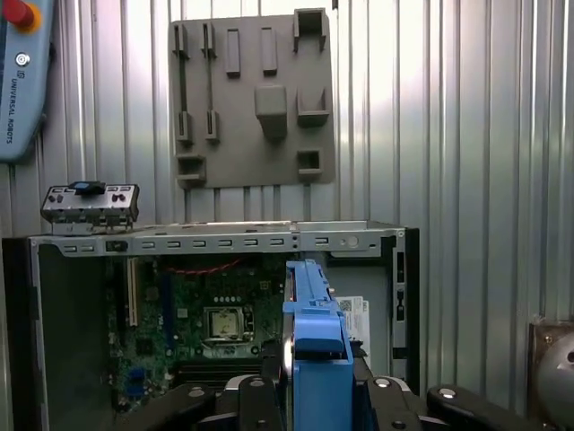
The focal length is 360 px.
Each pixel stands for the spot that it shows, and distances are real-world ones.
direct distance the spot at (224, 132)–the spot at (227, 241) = 0.21 m
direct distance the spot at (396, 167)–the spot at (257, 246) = 0.26 m
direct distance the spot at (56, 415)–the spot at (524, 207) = 0.59 m
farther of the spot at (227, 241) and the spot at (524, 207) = The spot at (524, 207)
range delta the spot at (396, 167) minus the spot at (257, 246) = 0.17 m
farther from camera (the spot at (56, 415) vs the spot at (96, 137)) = The spot at (96, 137)
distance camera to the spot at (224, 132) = 0.46 m
